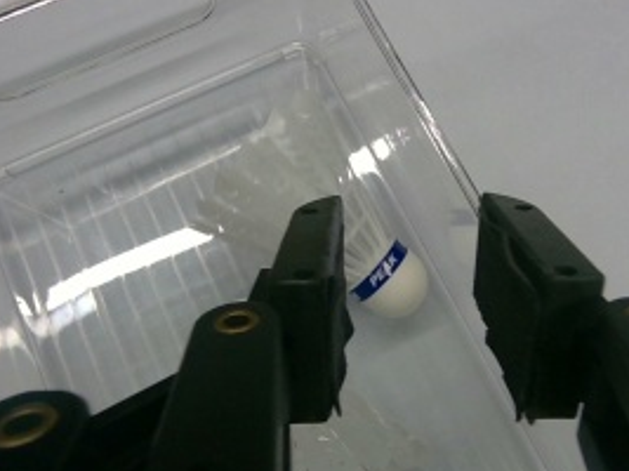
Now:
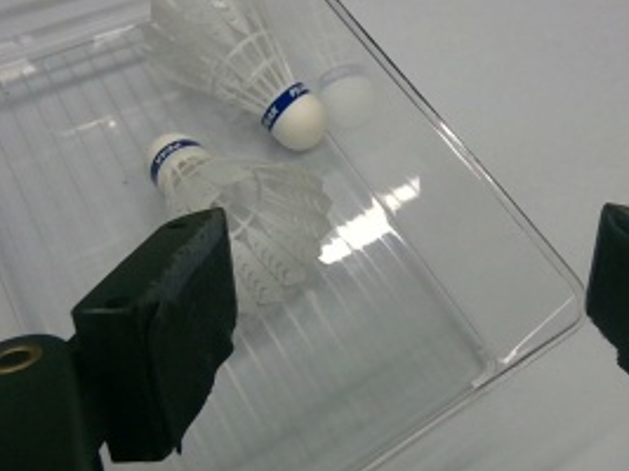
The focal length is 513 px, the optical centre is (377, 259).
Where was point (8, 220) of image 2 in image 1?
[70, 367]
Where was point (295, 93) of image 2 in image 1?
[401, 252]
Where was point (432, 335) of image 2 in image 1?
out of view
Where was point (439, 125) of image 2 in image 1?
hidden
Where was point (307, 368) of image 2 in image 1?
out of view
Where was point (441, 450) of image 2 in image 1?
out of view
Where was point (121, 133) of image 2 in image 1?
[189, 253]
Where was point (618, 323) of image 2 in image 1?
on the gripper
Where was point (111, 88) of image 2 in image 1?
[177, 187]
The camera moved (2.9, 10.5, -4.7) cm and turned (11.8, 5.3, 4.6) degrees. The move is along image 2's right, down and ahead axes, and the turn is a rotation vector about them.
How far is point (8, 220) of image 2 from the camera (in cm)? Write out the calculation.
Match in image 1: (70, 367)
Lens distortion: small
With the camera's turn undone = (70, 367) rotated by (-11.8, -5.3, -4.6) degrees = (-10, 526)
Shift in y = 526 - 220 = 306 px
Pixels from centre = 526 - 259 = 267 px
Depth = (focal length × move down - pixels from centre × move ahead) / shift = (513 × 10.5 - 267 × (-4.7)) / 306 = (5386.5 - (-1254.9)) / 306 = 6641.4 / 306 = 21.7 cm
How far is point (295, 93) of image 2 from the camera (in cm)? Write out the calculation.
Match in image 1: (401, 252)
Lens distortion: small
With the camera's turn undone = (401, 252) rotated by (-11.8, -5.3, -4.6) degrees = (357, 359)
Shift in y = 359 - 93 = 266 px
Pixels from centre = 359 - 259 = 100 px
Depth = (focal length × move down - pixels from centre × move ahead) / shift = (513 × 10.5 - 100 × (-4.7)) / 266 = (5386.5 - (-470)) / 266 = 5856.5 / 266 = 22.0 cm
